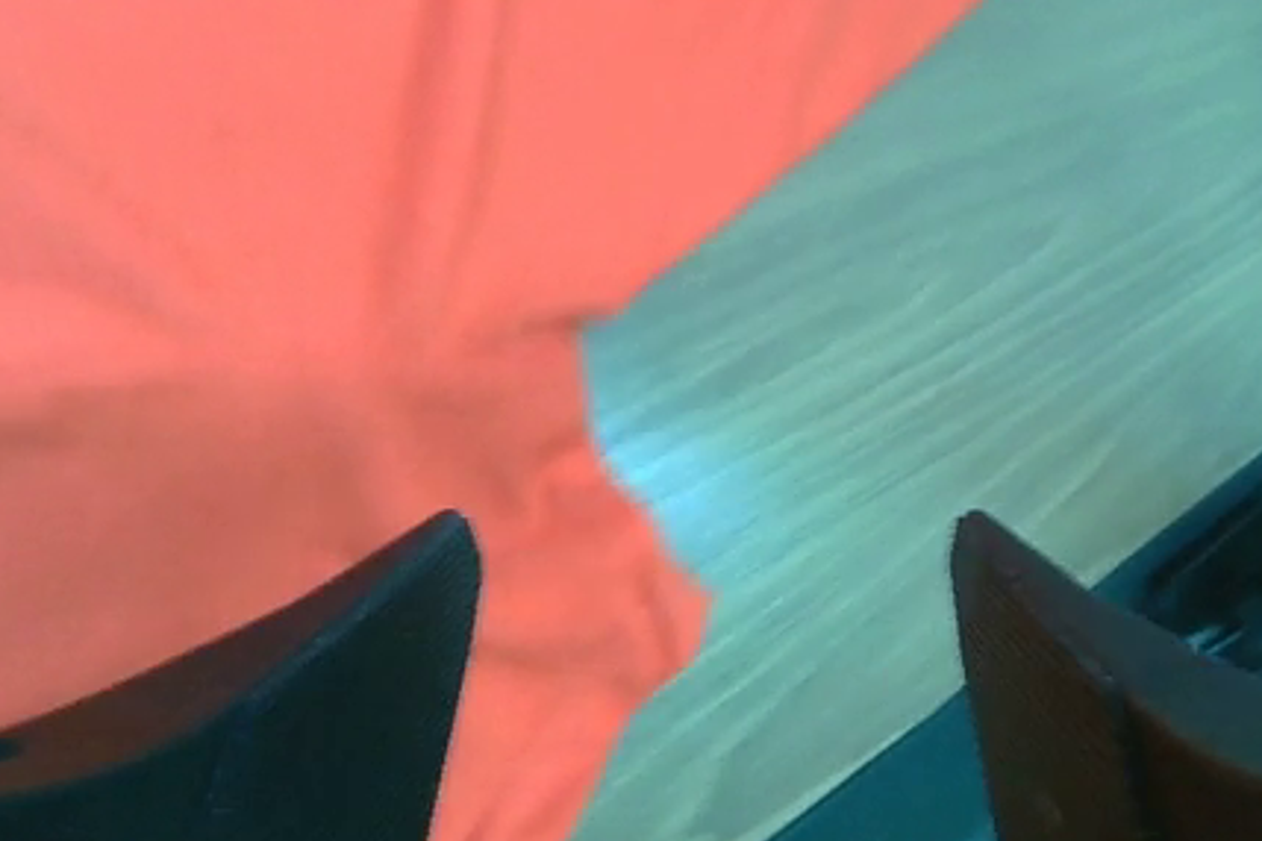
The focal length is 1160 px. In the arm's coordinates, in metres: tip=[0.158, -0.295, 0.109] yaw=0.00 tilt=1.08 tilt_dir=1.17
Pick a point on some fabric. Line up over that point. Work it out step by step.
Fabric: at (292, 45)
Going straight down, the gripper lands at: (414, 505)
Gap right in the image ~ -0.026 m
Gap up in the image ~ 0.092 m
Image right, in the arm's axes = (cos(yaw), sin(yaw)) = (cos(0.00), sin(0.00)) = (1.000, 0.000)
Image up, in the arm's axes = (-sin(yaw), cos(yaw)) = (0.000, 1.000)
Move = gap right * image right + gap up * image up = -0.026 * (1.000, 0.000) + 0.092 * (0.000, 1.000) = (-0.026, 0.092) m
Goal = tip + move = (0.158, -0.295) + (-0.026, 0.092) = (0.132, -0.203) m
Length of the move = sqrt((-0.026)**2 + 0.092**2) = 0.096 m
Lined up before moving (within 0.02 m)? 0.096 >= 0.02, so no
